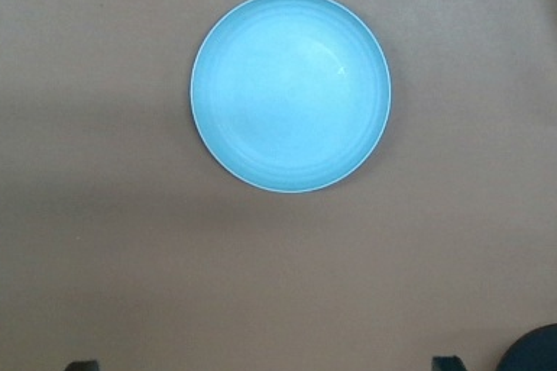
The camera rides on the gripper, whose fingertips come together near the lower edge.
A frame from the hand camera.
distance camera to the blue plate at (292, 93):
57.7 cm
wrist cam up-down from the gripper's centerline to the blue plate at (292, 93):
8.1 cm up
